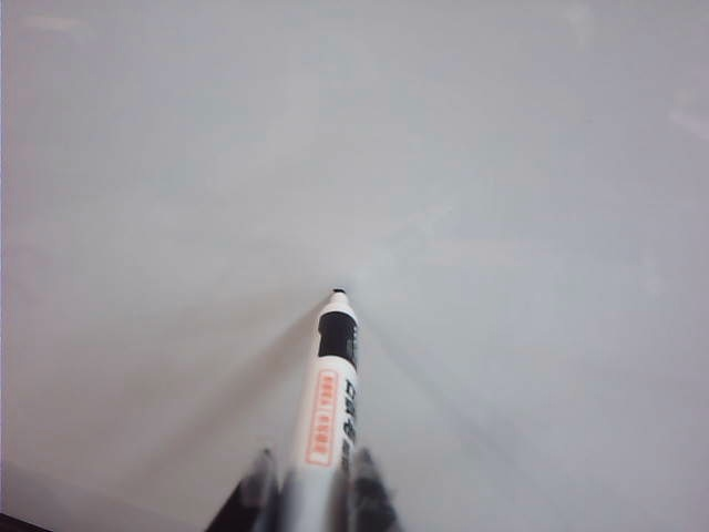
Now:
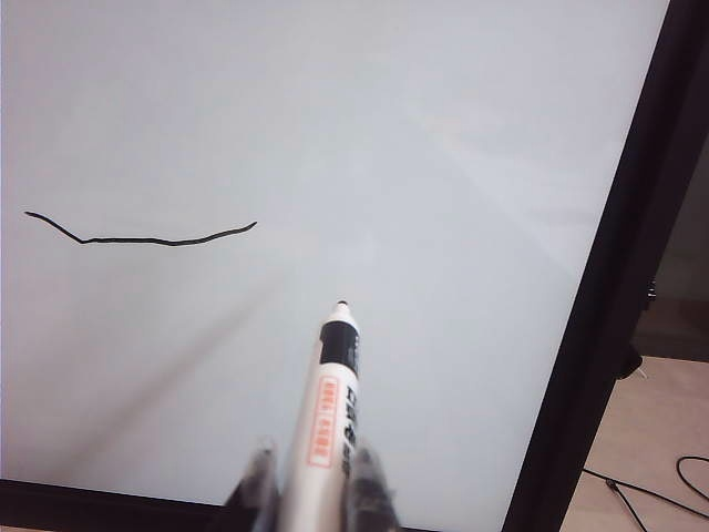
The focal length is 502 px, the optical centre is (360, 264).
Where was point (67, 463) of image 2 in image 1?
out of view
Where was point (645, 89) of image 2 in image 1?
out of view
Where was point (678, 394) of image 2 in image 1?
out of view
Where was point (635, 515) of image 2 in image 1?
out of view
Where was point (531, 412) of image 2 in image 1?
out of view
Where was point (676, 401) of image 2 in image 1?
out of view
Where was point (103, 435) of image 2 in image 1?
out of view
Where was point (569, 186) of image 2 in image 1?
out of view
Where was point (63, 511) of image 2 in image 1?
out of view
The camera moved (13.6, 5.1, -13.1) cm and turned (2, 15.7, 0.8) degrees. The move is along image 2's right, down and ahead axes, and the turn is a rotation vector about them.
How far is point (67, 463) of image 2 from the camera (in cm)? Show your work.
Match in image 1: out of view, so can't triangulate
Estimated depth ≈ 37.5 cm
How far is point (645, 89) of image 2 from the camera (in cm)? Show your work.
Match in image 1: out of view, so can't triangulate
Estimated depth ≈ 28.2 cm
